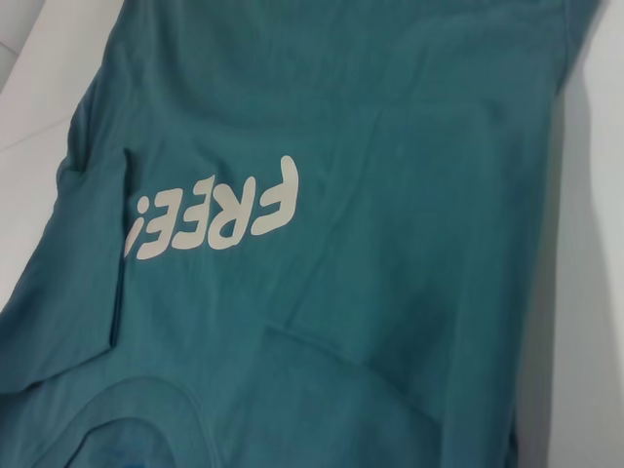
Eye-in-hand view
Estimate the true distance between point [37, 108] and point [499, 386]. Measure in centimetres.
It's about 69.6 centimetres.
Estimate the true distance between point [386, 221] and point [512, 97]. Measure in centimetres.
It's about 8.0 centimetres.
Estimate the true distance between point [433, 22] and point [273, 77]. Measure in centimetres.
It's about 12.8 centimetres.
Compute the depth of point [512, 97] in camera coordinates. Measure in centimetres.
Somewhere near 27.0 centimetres.
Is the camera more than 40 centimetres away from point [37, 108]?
Yes
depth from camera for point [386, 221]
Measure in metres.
About 0.284 metres.
